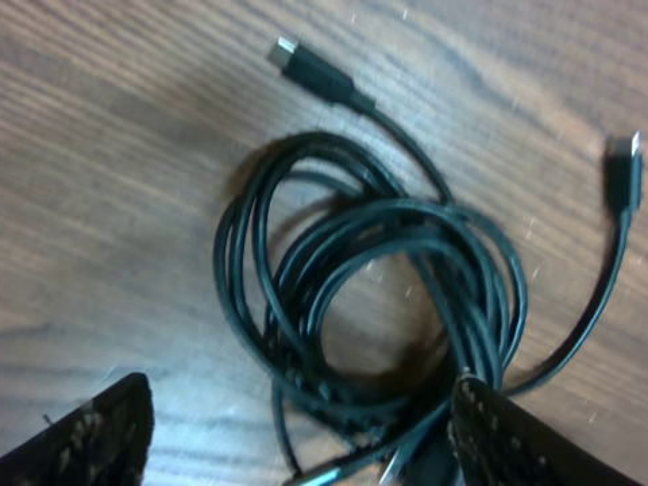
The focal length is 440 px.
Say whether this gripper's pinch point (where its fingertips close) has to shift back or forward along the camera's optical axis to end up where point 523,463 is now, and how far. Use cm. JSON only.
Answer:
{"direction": "back", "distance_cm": 2.7}

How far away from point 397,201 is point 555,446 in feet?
0.35

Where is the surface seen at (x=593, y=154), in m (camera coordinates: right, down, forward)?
(0.110, -0.036, 0.183)

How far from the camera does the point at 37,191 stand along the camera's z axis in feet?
0.50

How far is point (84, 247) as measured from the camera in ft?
0.52

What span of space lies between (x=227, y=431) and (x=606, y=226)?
0.597 feet

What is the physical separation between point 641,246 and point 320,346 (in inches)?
5.76

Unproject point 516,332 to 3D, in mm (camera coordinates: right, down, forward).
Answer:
(80, 38, 186)

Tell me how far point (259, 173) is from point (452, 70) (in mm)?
83

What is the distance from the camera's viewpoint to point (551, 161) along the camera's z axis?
0.592ft

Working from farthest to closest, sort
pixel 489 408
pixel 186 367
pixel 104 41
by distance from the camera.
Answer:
1. pixel 186 367
2. pixel 104 41
3. pixel 489 408

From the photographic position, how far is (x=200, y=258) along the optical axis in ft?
0.55

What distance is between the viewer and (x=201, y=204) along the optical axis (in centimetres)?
16.3

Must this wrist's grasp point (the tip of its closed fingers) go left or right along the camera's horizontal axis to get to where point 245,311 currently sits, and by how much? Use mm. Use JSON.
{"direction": "left", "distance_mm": 25}

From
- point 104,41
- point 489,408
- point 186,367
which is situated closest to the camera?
point 489,408

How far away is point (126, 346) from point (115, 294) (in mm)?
21

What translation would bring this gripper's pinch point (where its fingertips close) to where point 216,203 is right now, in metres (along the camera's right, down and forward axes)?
(-0.036, -0.049, 0.068)

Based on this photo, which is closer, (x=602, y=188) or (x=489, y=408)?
(x=489, y=408)

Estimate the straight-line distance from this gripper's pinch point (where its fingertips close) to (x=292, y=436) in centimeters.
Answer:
10.3

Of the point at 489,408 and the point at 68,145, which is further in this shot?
the point at 68,145

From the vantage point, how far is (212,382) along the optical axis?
0.18m

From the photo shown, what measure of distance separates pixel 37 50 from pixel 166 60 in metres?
0.04

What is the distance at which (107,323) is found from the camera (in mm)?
165

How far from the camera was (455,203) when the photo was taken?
0.18 meters

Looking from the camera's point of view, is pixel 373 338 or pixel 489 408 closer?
pixel 489 408

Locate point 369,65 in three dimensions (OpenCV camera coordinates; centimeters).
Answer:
(1.7, -6.6, 16.3)

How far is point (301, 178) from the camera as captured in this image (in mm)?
166
